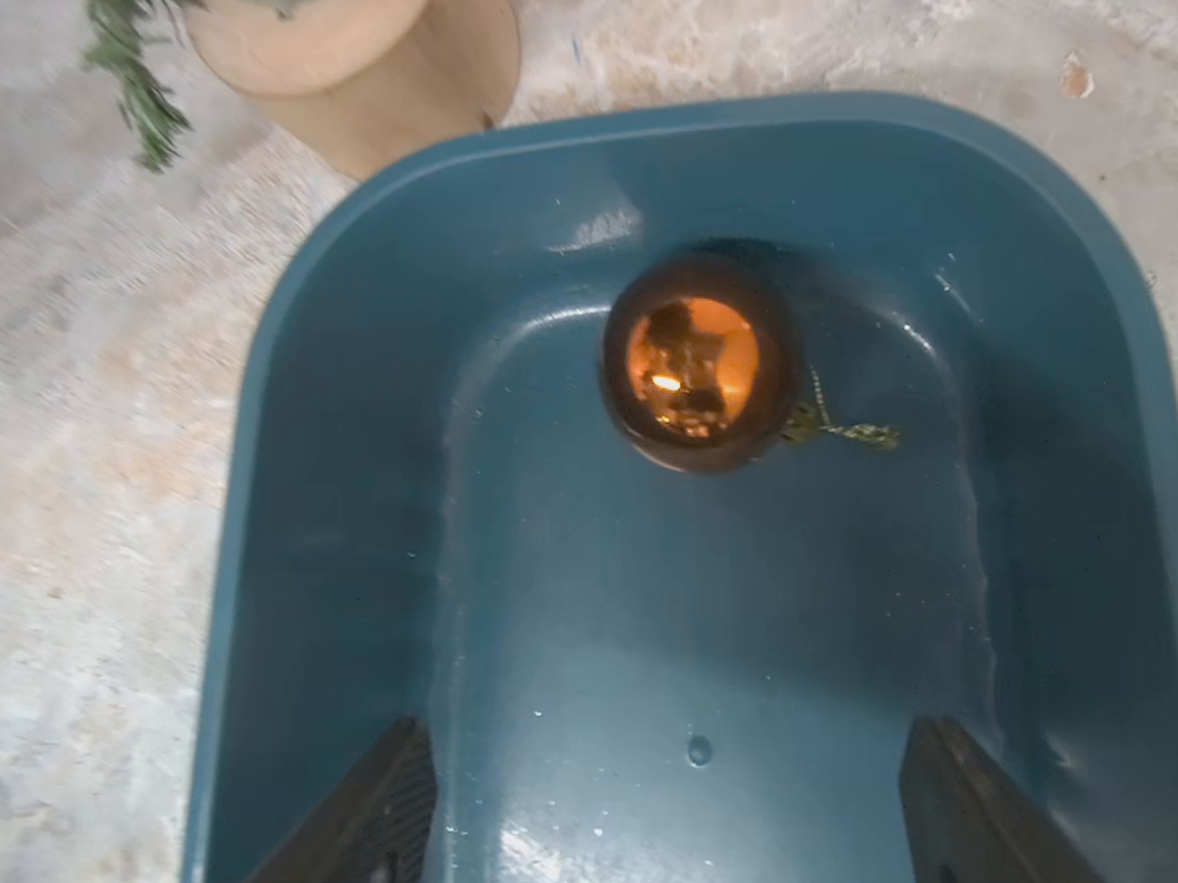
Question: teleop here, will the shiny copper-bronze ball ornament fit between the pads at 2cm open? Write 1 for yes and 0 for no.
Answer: 0

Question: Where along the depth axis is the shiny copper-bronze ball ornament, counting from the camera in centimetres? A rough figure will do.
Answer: Approximately 16cm

